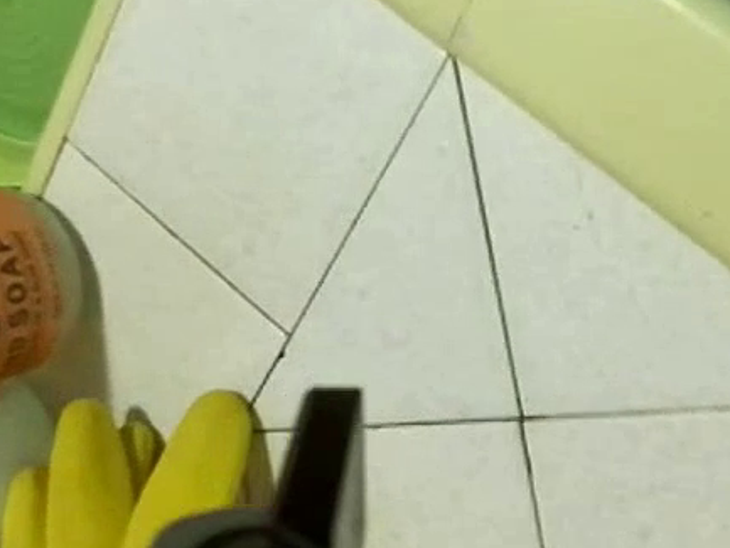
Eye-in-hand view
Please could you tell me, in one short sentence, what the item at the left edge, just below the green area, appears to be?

It appears to be a soap container with an orange label, partly cut off by the edge of the photo.

what is distance of the spot at [595, 4] to the camera
I need it in cm. A rough figure will do. Leave out the unit.

32

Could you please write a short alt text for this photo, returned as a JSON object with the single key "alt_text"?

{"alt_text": "Looking down at a white surface crossed by dark lines, with yellow gloves, an orange-labelled container and a dark gripper part near the edges."}

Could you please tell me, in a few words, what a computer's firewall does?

Filters network traffic to block unwanted connections.

What is the direct line distance between the point located at [91, 505] and the spot at [595, 4]? I need it in cm. A rough figure will do. Leave out the unit.

23

how far away is the spot at [14, 344] from the camera in this shot
I need it in cm. A rough figure will do. Leave out the unit.

41

Tell me how far into the scene the point located at [91, 505] sits, measured from the camera. I need it in cm. A rough figure will do. Leave out the unit.

41

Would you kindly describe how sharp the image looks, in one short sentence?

The image is somewhat soft and grainy, with little fine detail.

